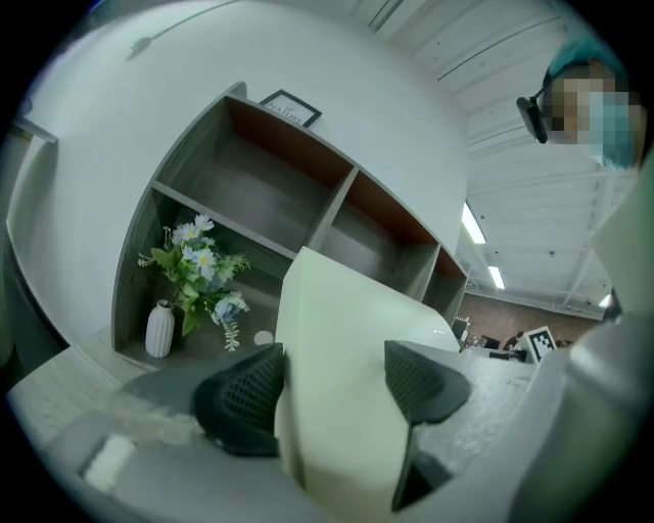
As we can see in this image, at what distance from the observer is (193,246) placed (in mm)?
188

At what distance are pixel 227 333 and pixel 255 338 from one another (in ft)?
0.530

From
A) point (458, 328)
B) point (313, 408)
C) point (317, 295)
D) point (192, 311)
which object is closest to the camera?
point (313, 408)

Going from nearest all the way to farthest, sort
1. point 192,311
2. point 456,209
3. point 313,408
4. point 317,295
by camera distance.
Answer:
point 313,408 < point 317,295 < point 192,311 < point 456,209

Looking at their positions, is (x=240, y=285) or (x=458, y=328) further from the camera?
(x=458, y=328)

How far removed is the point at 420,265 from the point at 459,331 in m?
2.442

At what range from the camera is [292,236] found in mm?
366

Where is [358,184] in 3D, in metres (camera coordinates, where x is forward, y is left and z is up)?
(0.320, -0.059, 0.182)

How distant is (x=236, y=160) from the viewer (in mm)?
295

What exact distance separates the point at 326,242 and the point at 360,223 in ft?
0.390

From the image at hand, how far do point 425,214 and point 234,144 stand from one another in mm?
674

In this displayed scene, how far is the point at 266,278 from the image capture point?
1.144 ft

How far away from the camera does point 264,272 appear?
1.132 feet

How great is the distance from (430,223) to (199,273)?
735 mm

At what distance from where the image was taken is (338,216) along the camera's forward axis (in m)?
0.405

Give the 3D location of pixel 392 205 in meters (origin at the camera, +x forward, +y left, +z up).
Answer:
(0.339, -0.145, 0.142)

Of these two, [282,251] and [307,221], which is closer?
[282,251]

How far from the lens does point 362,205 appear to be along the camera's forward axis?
0.401 metres

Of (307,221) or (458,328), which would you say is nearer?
(307,221)

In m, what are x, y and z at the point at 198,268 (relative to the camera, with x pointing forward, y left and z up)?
(0.187, 0.197, -0.004)

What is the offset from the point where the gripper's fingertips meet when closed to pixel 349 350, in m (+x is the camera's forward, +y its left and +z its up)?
(-0.022, -0.003, 0.000)

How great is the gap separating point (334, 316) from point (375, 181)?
29.8cm

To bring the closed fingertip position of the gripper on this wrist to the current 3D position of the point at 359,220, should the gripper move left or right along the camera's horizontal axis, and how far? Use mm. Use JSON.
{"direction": "right", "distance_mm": 71}

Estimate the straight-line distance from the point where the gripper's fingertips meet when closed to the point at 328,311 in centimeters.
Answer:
3.0

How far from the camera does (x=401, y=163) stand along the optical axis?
0.484 m

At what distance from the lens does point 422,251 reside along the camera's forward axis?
1.386 ft

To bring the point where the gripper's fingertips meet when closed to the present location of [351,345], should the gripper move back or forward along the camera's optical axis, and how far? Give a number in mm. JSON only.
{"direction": "back", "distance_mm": 20}
